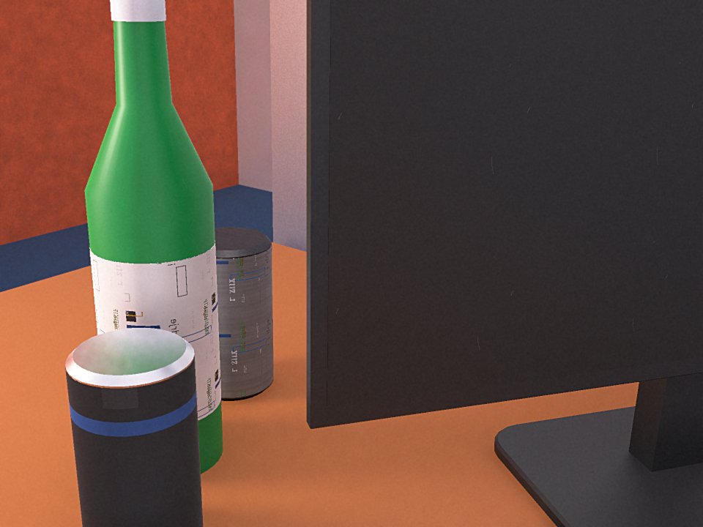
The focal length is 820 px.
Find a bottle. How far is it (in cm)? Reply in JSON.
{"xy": [155, 214], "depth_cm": 46.9}
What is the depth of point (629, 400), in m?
0.64
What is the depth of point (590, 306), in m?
0.46
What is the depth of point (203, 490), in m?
0.52
